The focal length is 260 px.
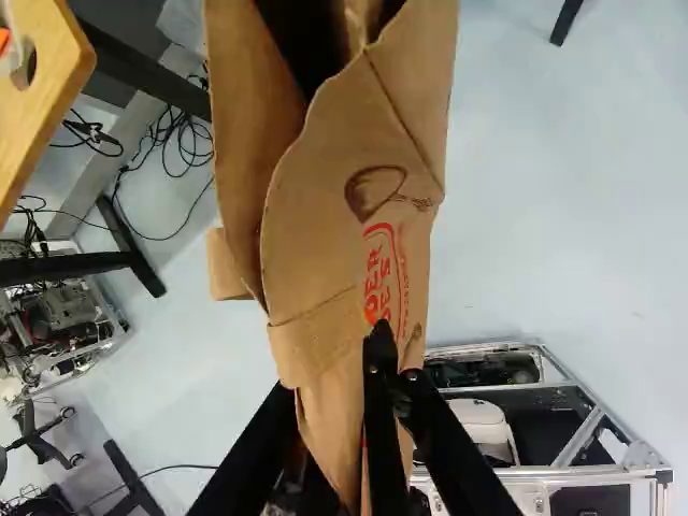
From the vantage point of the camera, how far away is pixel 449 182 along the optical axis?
88.1 centimetres

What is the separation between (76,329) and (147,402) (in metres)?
0.561

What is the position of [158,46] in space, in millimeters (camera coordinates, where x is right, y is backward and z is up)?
(-723, -921, 819)

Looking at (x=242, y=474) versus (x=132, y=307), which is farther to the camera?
(x=132, y=307)

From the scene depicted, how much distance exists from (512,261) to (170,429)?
1907 millimetres

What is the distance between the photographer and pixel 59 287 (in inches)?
46.86

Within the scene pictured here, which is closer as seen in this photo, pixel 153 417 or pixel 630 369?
pixel 630 369

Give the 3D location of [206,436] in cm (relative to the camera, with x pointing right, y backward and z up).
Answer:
(-78.4, -135.8, -90.8)

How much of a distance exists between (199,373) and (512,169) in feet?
5.362

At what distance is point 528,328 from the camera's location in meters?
0.891

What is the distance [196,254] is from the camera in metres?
1.207

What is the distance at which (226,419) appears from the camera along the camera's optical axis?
1306 millimetres

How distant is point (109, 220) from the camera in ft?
4.151

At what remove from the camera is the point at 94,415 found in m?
1.590

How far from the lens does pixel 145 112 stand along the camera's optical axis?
43.17 inches

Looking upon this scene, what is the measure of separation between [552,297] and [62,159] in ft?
6.990

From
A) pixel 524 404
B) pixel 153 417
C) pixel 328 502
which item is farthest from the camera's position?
pixel 153 417

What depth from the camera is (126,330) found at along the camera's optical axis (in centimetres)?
138.6

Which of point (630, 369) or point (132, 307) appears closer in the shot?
point (630, 369)

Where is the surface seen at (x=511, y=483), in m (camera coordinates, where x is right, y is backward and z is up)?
(0.258, -0.409, -0.353)

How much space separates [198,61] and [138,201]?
70.7 centimetres

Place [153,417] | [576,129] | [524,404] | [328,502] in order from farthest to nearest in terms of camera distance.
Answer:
1. [153,417]
2. [576,129]
3. [524,404]
4. [328,502]

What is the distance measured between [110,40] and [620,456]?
3.951 ft
